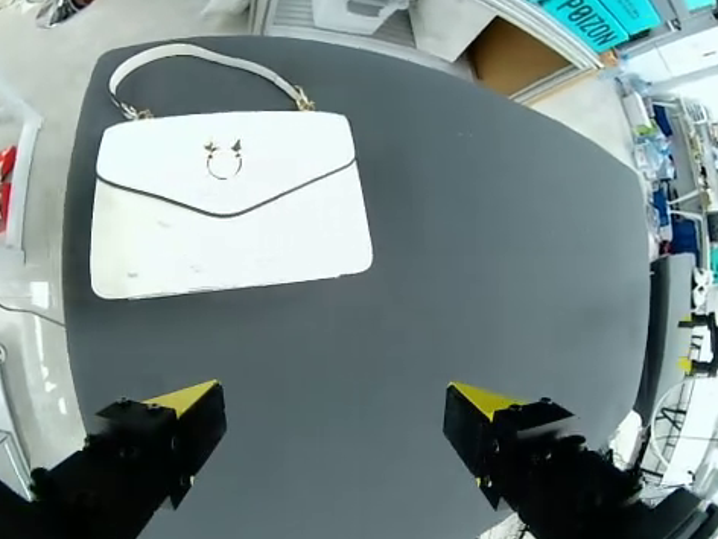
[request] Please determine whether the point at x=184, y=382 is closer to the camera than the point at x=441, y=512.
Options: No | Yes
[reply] Yes
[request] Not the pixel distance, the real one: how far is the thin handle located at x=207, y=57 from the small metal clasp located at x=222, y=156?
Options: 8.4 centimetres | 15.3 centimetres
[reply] 15.3 centimetres
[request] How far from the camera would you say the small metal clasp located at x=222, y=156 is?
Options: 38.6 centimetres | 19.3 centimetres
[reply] 19.3 centimetres
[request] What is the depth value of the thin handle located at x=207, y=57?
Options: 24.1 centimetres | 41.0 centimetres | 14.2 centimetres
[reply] 24.1 centimetres
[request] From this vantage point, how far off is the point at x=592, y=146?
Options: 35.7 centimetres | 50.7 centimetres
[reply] 50.7 centimetres
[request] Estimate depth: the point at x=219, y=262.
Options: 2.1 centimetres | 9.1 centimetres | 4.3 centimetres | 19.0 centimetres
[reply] 19.0 centimetres
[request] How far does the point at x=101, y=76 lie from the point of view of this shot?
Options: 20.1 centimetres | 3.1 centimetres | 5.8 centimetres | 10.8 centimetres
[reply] 20.1 centimetres
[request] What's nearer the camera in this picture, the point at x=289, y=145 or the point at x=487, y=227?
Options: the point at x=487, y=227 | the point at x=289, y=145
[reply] the point at x=289, y=145
